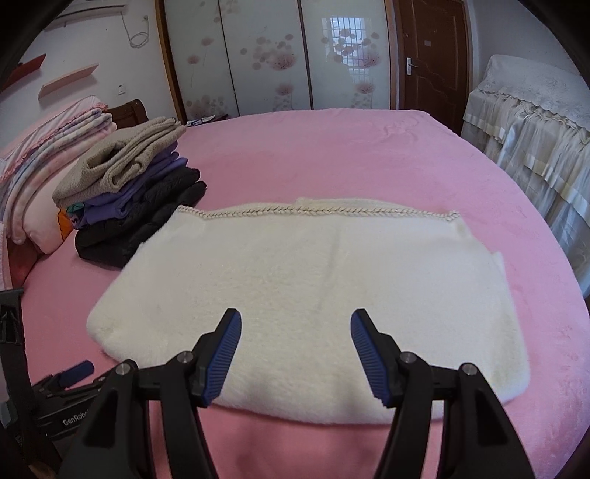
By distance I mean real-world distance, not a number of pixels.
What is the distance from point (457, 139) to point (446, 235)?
65.6cm

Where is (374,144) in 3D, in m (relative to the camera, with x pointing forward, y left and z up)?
(0.600, -0.240, 0.333)

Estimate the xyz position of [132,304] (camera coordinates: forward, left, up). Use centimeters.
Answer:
(25.4, 23.4, -7.2)

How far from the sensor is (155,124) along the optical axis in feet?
1.270

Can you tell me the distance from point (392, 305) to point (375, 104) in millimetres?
1999

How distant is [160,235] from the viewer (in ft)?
1.183

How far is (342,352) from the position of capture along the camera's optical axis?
192 millimetres

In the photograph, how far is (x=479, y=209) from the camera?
1.083 feet

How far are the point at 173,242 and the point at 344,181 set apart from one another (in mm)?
351

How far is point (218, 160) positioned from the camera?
2.166ft

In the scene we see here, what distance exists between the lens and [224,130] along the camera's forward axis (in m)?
1.009

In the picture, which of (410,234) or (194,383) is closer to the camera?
(194,383)

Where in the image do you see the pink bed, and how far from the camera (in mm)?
[332, 155], 557 mm

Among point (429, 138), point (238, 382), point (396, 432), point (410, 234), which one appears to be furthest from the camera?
point (429, 138)

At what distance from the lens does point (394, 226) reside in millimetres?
318

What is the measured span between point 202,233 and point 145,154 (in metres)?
0.214

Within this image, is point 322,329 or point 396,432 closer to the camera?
point 396,432

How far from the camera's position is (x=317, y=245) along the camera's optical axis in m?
0.310

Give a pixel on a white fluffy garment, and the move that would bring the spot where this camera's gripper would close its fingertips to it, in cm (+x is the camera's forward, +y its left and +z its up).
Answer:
[306, 287], offset (12.8, -1.1, -0.3)
